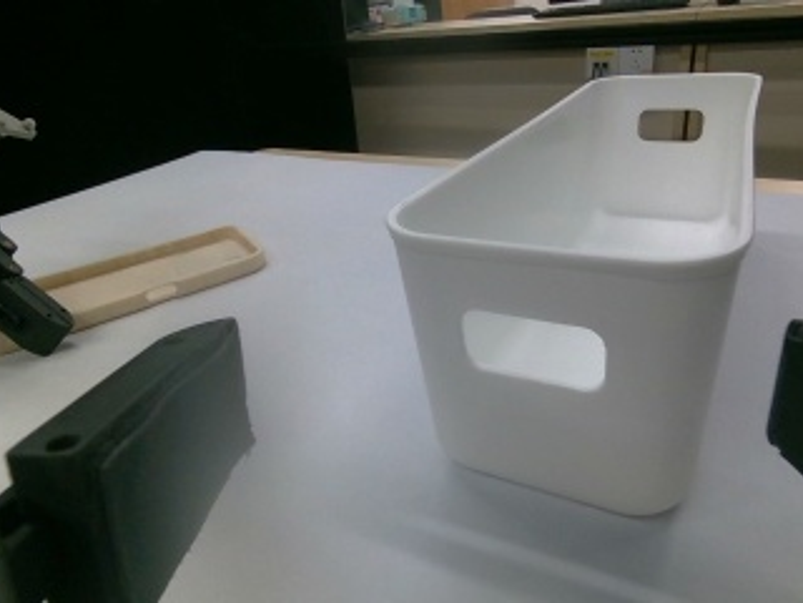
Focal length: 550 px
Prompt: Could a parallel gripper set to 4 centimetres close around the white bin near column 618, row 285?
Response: no

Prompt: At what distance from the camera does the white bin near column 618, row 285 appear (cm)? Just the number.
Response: 12.8

